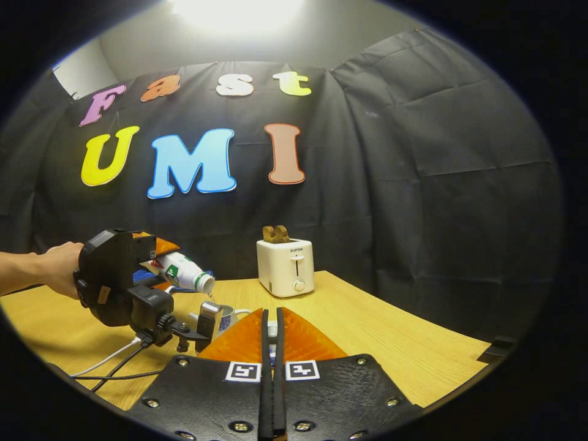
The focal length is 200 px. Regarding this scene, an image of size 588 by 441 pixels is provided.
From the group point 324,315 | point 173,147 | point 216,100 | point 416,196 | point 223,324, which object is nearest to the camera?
point 223,324

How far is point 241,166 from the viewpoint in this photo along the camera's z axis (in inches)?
28.44

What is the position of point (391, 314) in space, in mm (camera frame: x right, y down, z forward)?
(198, 202, 308)

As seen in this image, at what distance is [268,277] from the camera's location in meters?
0.521

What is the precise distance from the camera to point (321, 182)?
822 mm

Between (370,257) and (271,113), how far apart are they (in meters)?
0.833

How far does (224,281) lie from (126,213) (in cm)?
51.3

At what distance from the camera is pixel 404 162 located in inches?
21.91

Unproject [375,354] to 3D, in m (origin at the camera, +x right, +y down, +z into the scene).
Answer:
(0.125, 0.208, 0.194)

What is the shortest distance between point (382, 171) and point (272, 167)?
432 mm

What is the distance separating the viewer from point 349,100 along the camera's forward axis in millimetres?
795

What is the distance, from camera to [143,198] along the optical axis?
1.949 ft

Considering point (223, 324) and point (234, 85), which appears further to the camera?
point (234, 85)

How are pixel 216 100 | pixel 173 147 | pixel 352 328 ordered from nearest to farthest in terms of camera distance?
pixel 352 328 < pixel 173 147 < pixel 216 100

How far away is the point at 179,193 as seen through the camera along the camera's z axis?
2.107 feet

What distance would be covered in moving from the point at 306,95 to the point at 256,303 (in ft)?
3.670

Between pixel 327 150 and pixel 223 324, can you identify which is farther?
pixel 327 150

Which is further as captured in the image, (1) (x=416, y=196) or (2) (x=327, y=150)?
(2) (x=327, y=150)

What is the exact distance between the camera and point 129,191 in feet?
1.874

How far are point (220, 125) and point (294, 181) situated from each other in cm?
43.6

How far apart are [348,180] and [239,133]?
50.9 centimetres

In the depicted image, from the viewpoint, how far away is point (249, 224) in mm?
727

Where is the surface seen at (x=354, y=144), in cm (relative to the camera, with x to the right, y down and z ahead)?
(27.7, -37.5, 77.2)
